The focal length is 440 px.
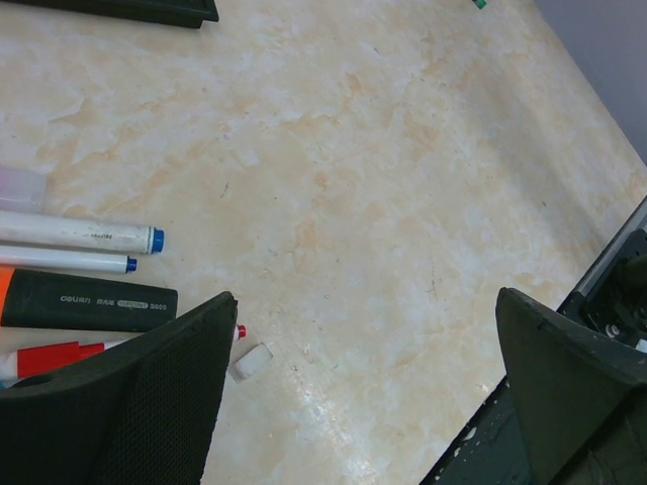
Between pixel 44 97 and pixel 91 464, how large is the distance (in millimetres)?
258

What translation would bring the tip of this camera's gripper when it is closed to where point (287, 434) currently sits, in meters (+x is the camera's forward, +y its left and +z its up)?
(0.106, 0.036, -0.092)

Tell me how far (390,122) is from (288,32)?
0.376 ft

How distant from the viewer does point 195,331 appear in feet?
0.383

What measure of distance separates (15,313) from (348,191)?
0.215m

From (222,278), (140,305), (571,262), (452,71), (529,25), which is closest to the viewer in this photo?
(140,305)

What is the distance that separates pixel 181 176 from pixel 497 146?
12.77 inches

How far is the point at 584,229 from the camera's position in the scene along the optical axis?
0.463m

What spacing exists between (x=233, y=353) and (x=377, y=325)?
102 millimetres

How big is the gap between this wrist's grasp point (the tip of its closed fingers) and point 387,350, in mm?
166

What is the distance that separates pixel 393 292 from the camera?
32.2 cm

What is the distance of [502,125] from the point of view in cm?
46.5

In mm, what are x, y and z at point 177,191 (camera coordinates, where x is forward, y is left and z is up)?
(281, 89, 32)

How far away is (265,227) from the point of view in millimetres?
298

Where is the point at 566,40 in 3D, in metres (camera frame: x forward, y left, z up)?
(0.657, -0.389, 0.323)

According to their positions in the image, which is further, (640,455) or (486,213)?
(486,213)

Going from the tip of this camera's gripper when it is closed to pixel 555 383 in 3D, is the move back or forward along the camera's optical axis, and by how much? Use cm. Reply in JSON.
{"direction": "back", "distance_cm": 5.2}

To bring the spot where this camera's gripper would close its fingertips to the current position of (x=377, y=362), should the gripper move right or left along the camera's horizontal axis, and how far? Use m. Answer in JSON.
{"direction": "right", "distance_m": 0.022}

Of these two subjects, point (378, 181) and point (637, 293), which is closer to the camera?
point (378, 181)

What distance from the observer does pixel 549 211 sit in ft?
1.464

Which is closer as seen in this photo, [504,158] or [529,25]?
[504,158]

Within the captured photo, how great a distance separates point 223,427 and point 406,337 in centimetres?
13.8

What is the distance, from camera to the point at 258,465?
24.3cm

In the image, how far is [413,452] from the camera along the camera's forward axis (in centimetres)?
28.3

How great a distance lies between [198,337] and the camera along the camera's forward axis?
119 millimetres

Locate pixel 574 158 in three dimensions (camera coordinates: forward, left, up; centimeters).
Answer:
(50.9, -31.1, 10.5)

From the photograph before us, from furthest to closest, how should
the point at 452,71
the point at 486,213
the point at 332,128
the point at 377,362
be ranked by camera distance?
the point at 452,71 > the point at 486,213 > the point at 332,128 > the point at 377,362
